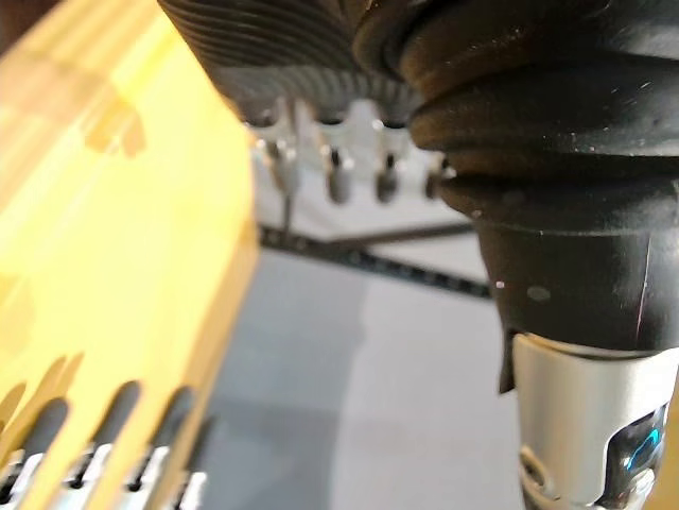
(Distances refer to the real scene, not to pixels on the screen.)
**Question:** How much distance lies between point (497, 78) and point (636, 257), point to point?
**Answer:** 1.7 inches

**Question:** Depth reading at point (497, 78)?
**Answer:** 2.1 inches

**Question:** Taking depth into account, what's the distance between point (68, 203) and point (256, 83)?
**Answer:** 4.0 inches

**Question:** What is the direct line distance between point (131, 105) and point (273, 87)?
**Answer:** 4.3 inches

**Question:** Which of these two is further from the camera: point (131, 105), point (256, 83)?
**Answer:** Point (131, 105)

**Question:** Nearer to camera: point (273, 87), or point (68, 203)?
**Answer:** Point (273, 87)

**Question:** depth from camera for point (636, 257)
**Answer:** 2.4 inches

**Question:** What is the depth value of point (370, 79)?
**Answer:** 3.2 inches

